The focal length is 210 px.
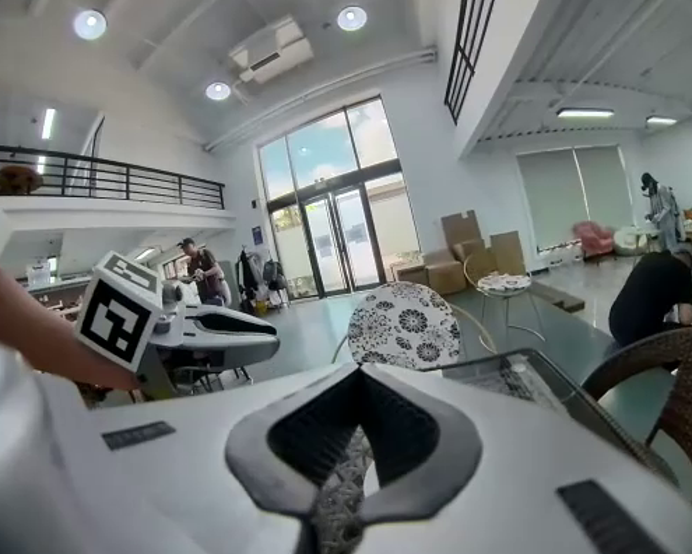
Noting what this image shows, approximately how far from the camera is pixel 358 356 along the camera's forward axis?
751mm

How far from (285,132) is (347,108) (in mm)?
1642

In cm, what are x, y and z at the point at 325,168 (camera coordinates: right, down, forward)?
(-51.0, -247.7, 448.8)

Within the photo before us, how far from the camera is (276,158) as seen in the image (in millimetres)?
4775

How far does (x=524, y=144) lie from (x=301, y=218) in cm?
515.0

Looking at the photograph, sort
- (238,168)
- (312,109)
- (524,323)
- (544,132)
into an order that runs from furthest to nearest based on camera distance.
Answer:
(238,168) → (312,109) → (544,132) → (524,323)

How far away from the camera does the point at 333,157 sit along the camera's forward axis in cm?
438.4

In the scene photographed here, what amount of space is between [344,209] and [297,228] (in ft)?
4.172

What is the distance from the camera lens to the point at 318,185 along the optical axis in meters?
4.608

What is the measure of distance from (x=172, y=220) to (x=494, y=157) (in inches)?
259.50

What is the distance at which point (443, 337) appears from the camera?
665 millimetres

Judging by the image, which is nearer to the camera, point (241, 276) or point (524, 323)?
point (524, 323)

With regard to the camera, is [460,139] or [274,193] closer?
[460,139]

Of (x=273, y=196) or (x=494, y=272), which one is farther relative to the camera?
(x=273, y=196)

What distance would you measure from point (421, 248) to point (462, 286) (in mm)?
1328

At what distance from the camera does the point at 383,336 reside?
75.7 centimetres

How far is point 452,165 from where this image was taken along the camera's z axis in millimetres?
3446

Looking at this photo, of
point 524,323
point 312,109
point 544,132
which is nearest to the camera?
point 524,323

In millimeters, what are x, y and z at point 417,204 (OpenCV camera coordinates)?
(1393, -1406, 3848)

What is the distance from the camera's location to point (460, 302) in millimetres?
2554

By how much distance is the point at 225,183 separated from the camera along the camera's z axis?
505.4 centimetres

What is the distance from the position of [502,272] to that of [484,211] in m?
1.189

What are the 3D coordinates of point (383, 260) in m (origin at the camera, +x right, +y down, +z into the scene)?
(0.825, -0.345, 4.559)
